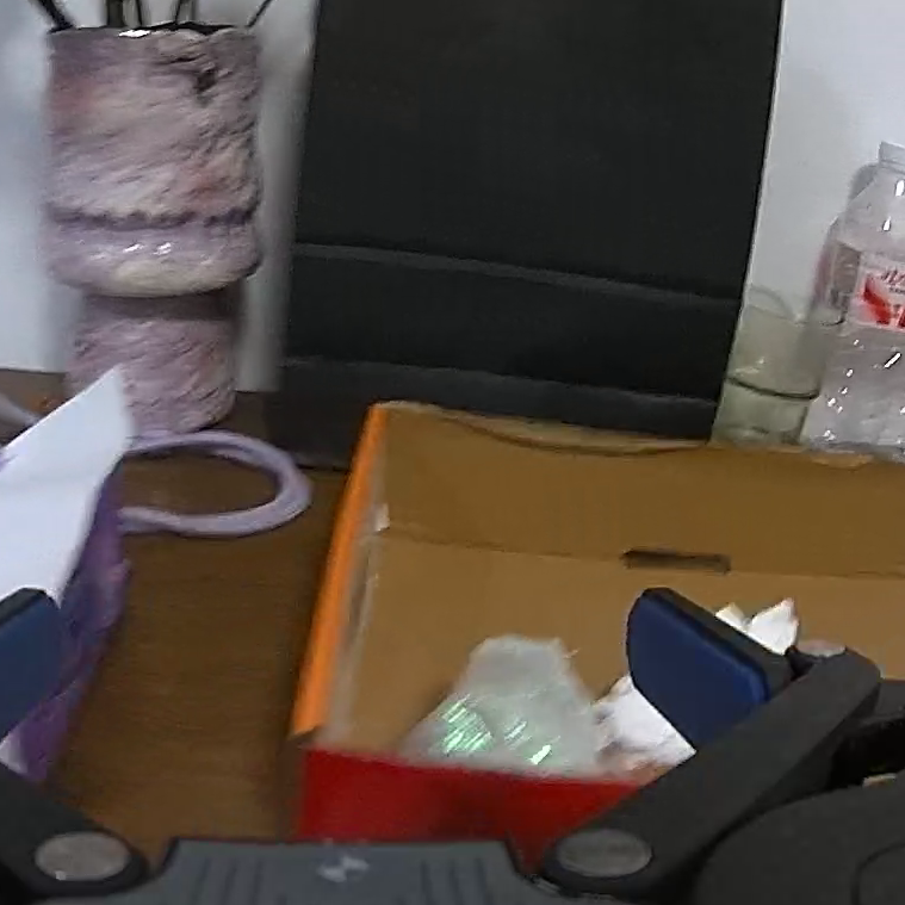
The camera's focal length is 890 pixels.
> Hooking the vase and towing it rightward across the picture would take it which way, away from the centre or toward the centre?
toward the centre
> Turning the photo upside down by flipping it top to bottom, on which side would the vase appear, left or right?
left
